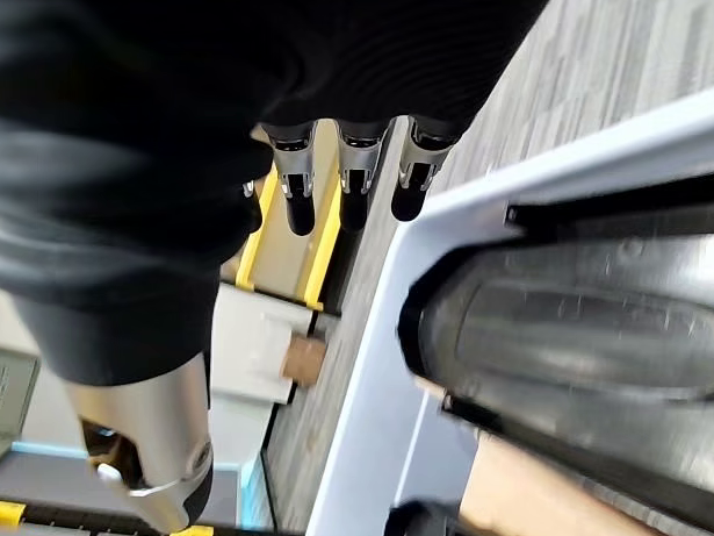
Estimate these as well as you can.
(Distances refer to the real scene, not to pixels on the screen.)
Determine the distance from the spot at pixel [705, 61] to the spot at pixel [424, 235]. -> Estimated: 27.9 inches.
depth check: the spot at pixel [424, 235] beyond the spot at pixel [119, 386]? (yes/no) -> yes
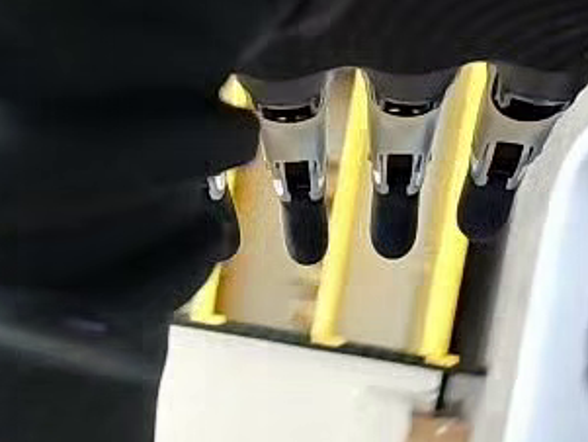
Determine the distance from the spot at pixel [534, 376] to the spot at pixel [532, 51]. -> Estimated: 13.9 inches.
depth check: the spot at pixel [532, 51] beyond the spot at pixel [559, 216]? (yes/no) -> no
